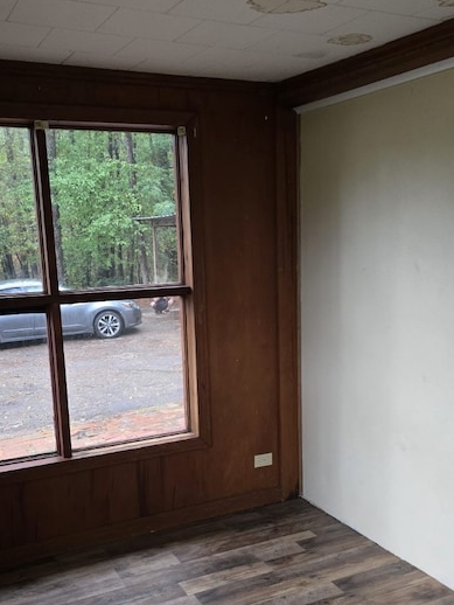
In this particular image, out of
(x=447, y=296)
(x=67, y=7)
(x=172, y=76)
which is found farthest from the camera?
(x=172, y=76)

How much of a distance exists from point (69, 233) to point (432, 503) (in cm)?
230

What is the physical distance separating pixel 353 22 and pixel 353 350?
167 centimetres

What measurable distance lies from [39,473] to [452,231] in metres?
2.38

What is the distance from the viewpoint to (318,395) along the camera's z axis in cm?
393

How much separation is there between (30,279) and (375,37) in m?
1.99

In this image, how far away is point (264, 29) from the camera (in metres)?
2.78

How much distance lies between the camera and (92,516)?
3544 mm

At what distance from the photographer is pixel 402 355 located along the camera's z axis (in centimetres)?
329

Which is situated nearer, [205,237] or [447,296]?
[447,296]

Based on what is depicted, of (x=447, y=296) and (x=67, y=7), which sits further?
(x=447, y=296)

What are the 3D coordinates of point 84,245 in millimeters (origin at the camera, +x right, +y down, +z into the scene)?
(-753, -294, 3481)

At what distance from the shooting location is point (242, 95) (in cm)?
379

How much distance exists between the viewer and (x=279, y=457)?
13.4ft

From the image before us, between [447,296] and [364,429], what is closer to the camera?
[447,296]

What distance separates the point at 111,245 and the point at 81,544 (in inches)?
65.2

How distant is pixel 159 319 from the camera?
3724 millimetres

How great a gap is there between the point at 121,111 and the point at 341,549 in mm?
2604

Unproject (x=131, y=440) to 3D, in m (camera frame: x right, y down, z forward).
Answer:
(-0.55, 0.80, 3.69)

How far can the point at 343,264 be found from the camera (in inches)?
144

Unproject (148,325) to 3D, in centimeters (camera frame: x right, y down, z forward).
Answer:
(-44, 13, 370)

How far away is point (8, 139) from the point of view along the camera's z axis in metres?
3.31

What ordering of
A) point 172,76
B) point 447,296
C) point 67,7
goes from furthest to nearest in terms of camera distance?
point 172,76
point 447,296
point 67,7
